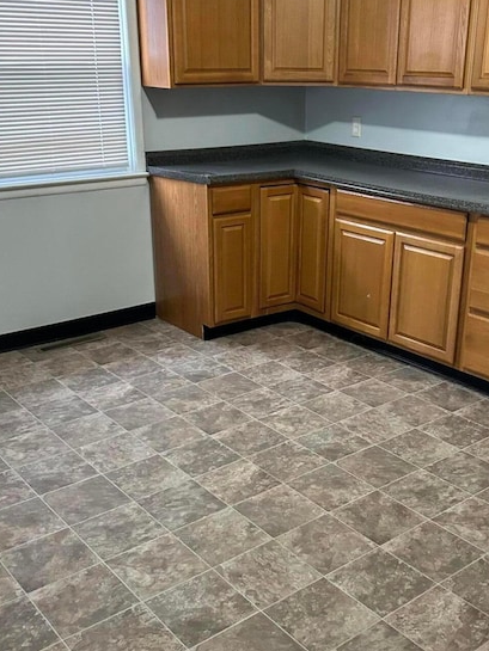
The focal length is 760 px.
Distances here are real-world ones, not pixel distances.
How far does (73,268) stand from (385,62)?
6.70 feet

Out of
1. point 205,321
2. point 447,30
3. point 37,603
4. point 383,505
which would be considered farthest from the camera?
point 205,321

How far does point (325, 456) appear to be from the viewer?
120 inches

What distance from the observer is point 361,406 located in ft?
11.5

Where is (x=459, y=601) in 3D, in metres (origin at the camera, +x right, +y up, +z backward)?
(0.64, -0.83, -2.22)

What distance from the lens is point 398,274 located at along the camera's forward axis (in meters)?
3.86

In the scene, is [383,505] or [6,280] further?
[6,280]

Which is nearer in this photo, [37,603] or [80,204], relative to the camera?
[37,603]

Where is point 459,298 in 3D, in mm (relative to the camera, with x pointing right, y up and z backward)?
(1024, 131, -3564)

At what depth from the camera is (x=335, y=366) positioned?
3.99 m

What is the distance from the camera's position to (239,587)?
230 centimetres

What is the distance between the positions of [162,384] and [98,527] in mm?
1236

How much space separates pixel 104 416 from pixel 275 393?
2.65 ft

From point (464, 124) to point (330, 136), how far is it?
44.5 inches

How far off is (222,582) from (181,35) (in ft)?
9.54

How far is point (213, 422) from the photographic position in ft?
11.1

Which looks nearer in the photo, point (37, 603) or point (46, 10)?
point (37, 603)

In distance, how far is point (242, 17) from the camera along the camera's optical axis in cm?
424

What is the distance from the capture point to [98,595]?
7.51 feet

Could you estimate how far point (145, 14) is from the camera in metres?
4.18

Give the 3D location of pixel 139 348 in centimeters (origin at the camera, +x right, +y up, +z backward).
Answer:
(-58, -13, -428)

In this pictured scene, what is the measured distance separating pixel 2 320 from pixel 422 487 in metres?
2.46

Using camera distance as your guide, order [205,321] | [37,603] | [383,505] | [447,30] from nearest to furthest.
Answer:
1. [37,603]
2. [383,505]
3. [447,30]
4. [205,321]
